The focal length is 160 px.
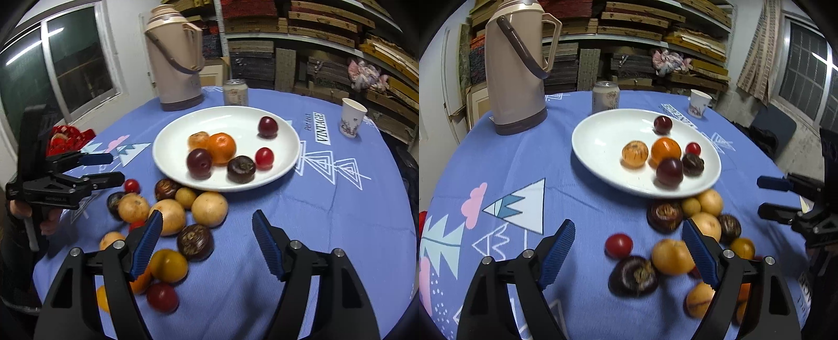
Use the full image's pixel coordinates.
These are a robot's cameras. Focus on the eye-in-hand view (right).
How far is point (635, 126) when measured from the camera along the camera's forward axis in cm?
34.0

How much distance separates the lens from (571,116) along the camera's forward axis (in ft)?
1.207

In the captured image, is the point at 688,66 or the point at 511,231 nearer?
the point at 511,231

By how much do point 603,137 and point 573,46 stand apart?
1.159 meters

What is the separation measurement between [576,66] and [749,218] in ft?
4.539

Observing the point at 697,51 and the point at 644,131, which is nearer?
the point at 644,131

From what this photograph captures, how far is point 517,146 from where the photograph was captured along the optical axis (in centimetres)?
26.5

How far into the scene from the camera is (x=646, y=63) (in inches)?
43.52

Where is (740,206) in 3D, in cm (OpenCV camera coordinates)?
(18.7, 4.8, 22.2)

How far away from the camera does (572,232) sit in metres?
0.110

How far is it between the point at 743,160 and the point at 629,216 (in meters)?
0.330

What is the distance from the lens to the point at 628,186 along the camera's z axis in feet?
0.566

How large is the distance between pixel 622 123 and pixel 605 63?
1.290 metres

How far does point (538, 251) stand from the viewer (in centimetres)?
7.3

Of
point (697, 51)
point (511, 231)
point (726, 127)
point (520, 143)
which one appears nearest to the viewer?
point (511, 231)

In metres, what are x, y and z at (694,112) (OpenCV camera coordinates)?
(0.213, -0.217, 0.470)

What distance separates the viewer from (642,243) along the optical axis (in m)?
0.168
